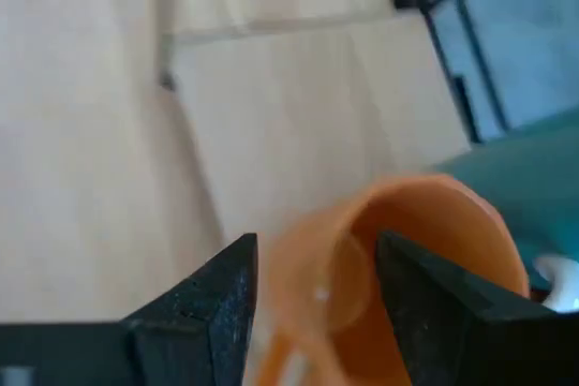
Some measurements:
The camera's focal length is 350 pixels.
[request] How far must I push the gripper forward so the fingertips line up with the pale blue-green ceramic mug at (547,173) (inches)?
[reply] 1.4
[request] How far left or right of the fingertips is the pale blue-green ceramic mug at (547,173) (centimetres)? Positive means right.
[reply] 9.5
